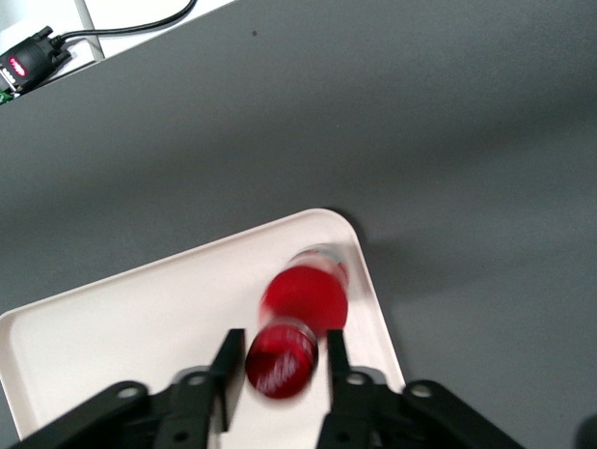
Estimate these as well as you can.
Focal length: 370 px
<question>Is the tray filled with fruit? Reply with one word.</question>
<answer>No</answer>
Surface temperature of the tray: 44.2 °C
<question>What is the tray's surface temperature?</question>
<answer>44.2 °C</answer>
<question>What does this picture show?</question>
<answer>A black two-fingered gripper is positioned around a red and clear bottle on a pale tray, with a dark grey surface behind it and a black cable in the top left corner.</answer>
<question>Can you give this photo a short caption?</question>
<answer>Gripper reaching for a red-capped bottle</answer>
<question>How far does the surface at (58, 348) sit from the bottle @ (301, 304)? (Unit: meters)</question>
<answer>Approximately 0.300 meters</answer>
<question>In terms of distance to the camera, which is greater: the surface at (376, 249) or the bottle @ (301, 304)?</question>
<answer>The surface at (376, 249)</answer>
